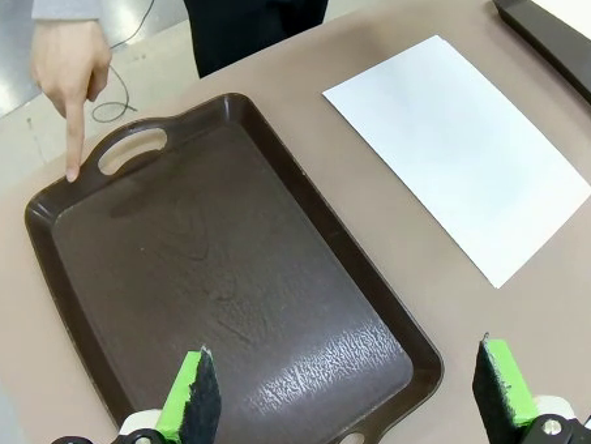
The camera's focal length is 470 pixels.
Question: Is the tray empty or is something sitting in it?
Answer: The tray is empty.

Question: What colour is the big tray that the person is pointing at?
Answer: Dark brown

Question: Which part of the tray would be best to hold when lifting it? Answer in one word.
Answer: Handles

Question: How far off is the sheet at (458, 149) from pixel (570, 317)?
Answer: About 9.7 in

